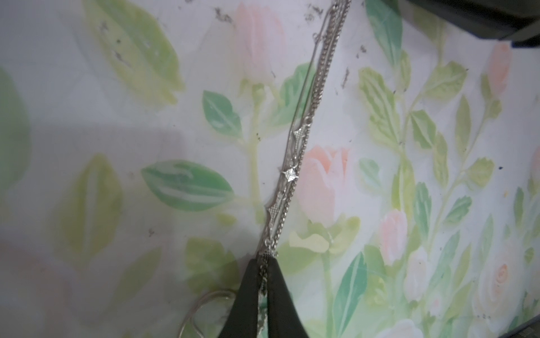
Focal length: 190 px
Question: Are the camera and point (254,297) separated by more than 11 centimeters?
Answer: No.

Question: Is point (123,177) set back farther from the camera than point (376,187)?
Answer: No.

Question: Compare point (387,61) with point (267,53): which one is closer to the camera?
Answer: Point (267,53).

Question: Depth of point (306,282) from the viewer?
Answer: 11.2 centimeters.

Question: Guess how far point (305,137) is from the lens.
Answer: 10.3 centimeters.

